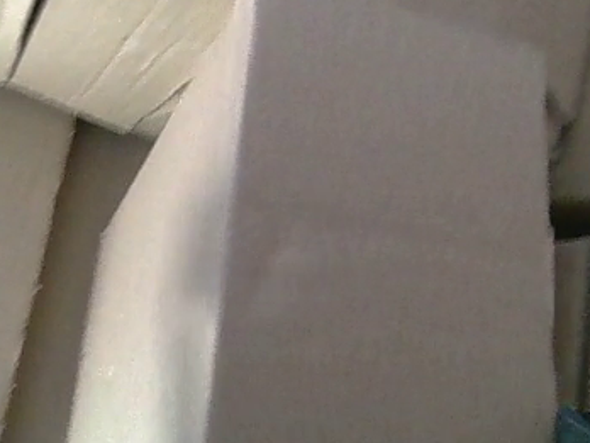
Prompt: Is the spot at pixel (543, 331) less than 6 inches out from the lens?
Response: Yes.

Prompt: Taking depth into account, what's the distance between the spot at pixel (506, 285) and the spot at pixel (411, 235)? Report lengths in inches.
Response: 0.6 inches.

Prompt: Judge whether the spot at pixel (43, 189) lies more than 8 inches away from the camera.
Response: Yes.

